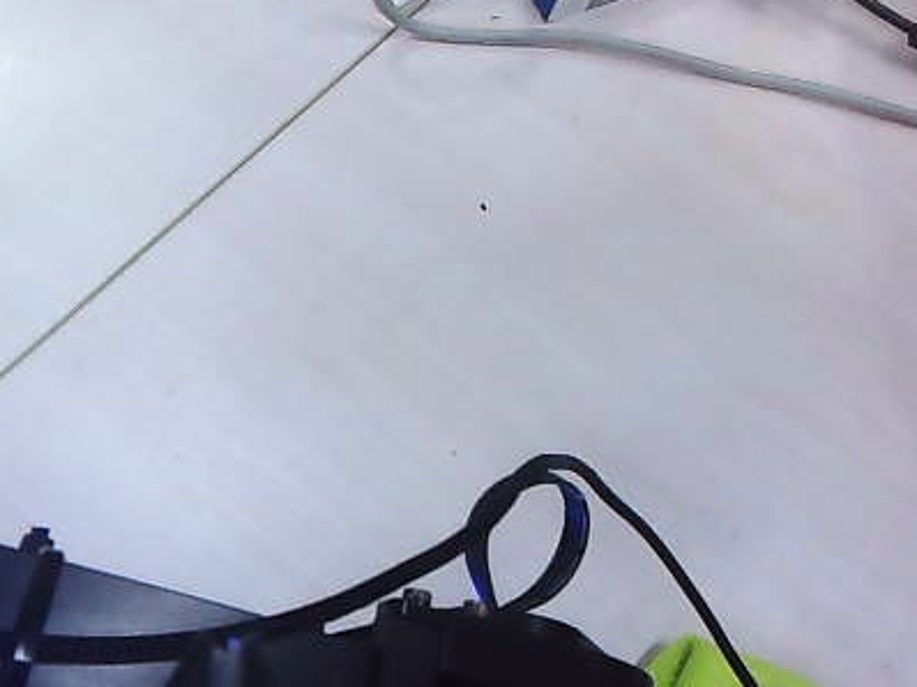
Query: In this wrist-cam shot, is the lime-green rag on the left or the right side of the fingers? Reply in plain English.
Result: For the lime-green rag, it's right.
Query: How far off is the lime-green rag from whoever took this picture? Reply in plain English.
Result: Estimated at 39.2 cm.
Query: To aim the TCP right at the lime-green rag, is that up or down in the image? Reply in plain English.
Result: Go down.
